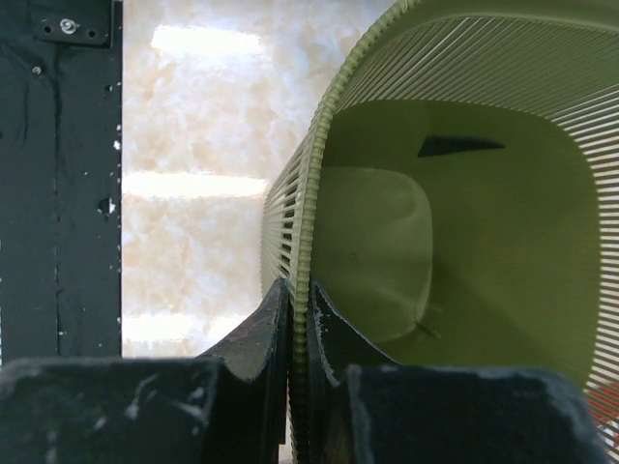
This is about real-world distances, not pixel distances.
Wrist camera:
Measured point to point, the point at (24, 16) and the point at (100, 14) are 2.7 in apart.
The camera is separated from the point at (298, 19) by 16.2 in.
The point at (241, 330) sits 3.7 in from the camera.
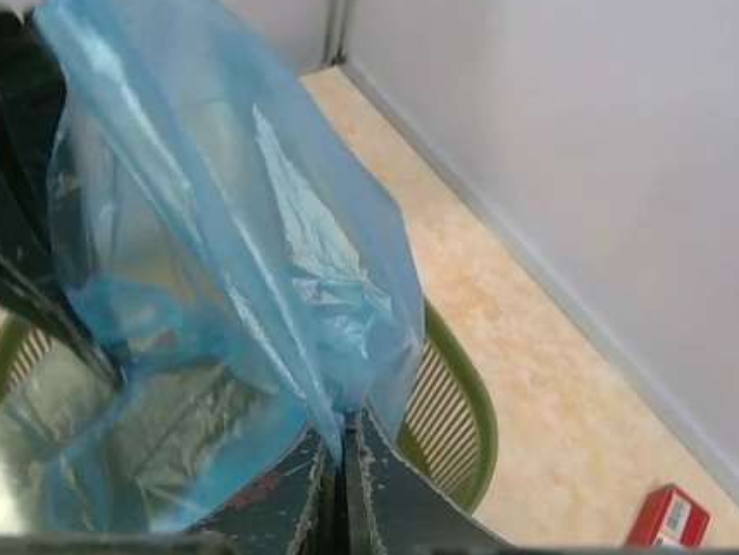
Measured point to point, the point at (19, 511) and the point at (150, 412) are 2.3 in apart.
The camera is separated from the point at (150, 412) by 9.2 in.
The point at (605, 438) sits 28.9 in from the camera.
